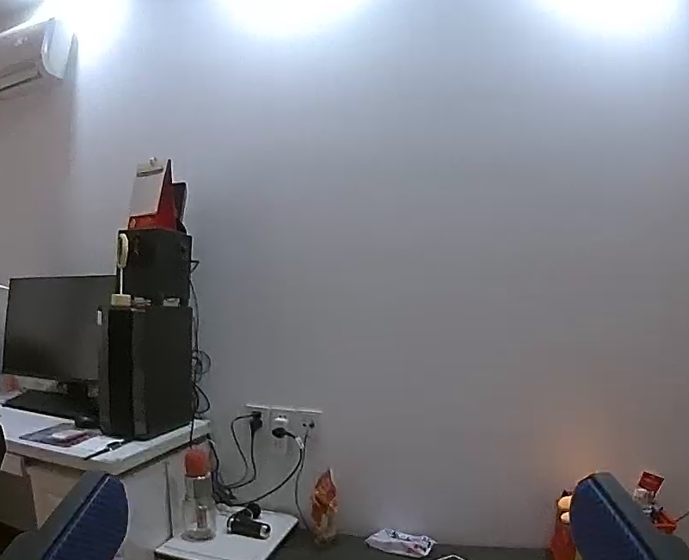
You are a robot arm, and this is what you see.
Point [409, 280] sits 151.6 centimeters from the camera.
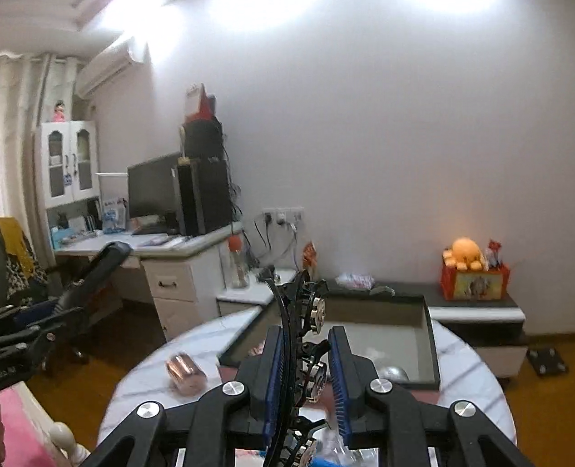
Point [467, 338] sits 94.5 centimeters from the camera.
